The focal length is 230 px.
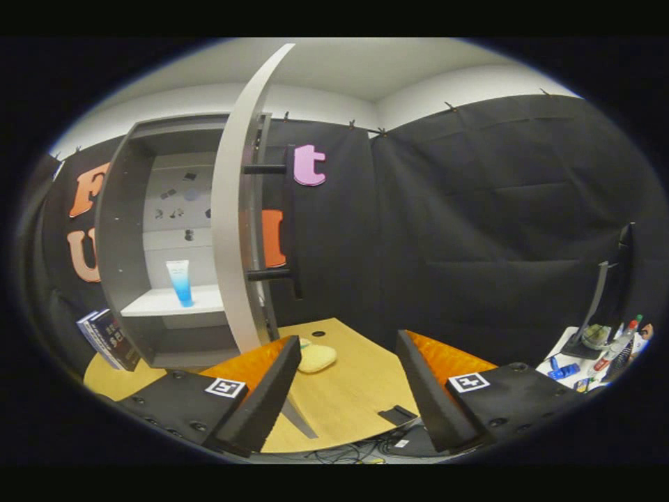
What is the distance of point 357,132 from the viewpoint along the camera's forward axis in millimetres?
1296

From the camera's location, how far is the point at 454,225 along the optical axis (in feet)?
2.98

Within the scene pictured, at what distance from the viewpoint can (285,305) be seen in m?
1.14

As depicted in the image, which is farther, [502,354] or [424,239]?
[424,239]

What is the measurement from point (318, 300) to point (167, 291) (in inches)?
31.17

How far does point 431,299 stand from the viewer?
1008 millimetres

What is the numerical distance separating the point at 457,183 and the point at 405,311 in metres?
0.78

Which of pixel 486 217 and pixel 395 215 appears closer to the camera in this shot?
pixel 486 217

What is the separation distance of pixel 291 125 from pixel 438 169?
35.36 inches

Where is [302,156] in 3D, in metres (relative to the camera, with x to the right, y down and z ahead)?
(-0.178, -0.595, 1.150)

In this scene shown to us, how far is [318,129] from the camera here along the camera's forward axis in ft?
4.01

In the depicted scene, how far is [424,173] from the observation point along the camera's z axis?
1.05 metres

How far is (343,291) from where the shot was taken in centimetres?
125.8

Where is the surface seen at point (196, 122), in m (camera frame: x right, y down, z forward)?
(-0.417, -0.446, 0.482)

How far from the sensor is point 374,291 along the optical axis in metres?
1.33

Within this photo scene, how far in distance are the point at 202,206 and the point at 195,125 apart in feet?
1.07

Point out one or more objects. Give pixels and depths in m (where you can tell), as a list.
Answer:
- white shelf (162,303): 0.469 m
- cabinet (127,230)
- dark bar handle (291,223)
- blue-and-white tube (180,282): 0.438 m

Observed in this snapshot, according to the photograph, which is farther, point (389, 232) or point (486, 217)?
point (389, 232)
